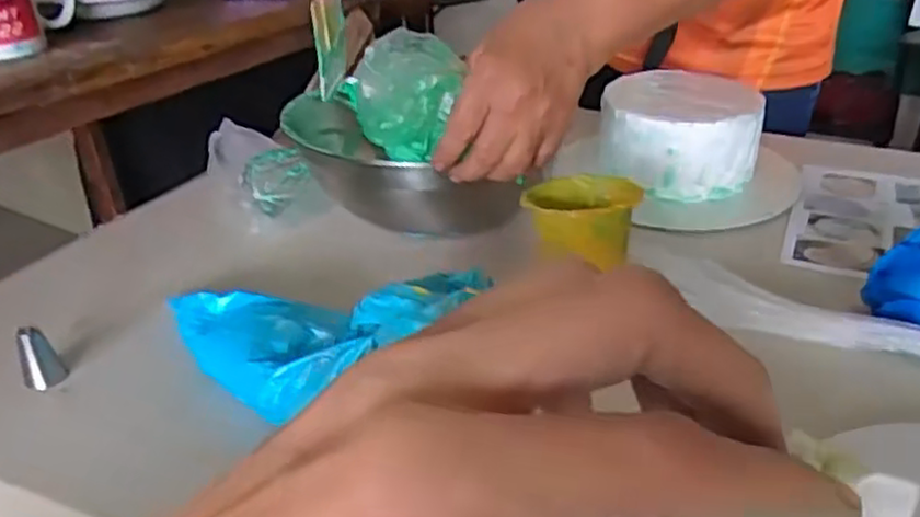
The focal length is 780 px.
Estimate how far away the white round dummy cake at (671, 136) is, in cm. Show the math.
Edges: (599, 134), (761, 134)
True span: about 15.7 cm
Span in pixels = 761 - 599 = 162 px
Depth = focal length * true span / span in pixels = 780 * 15.7 / 162 = 75.6 cm
